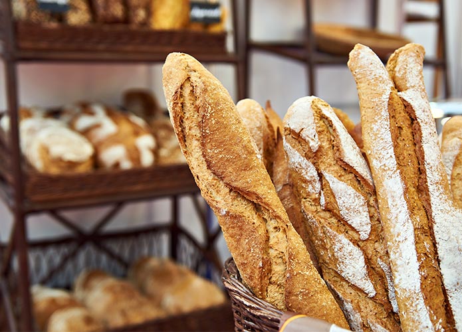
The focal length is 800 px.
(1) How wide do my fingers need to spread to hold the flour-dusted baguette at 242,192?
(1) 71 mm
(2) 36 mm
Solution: 1
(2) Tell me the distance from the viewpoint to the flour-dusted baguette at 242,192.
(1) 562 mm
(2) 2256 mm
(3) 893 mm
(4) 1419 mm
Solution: 3
